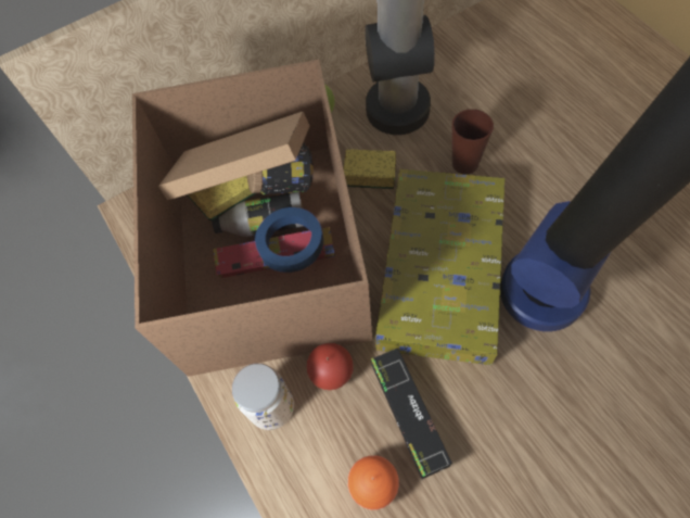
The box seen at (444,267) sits ninety-three centimetres from the camera.
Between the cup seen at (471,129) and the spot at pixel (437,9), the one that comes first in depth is the cup seen at (471,129).
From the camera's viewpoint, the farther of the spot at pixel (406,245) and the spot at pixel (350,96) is the spot at pixel (350,96).
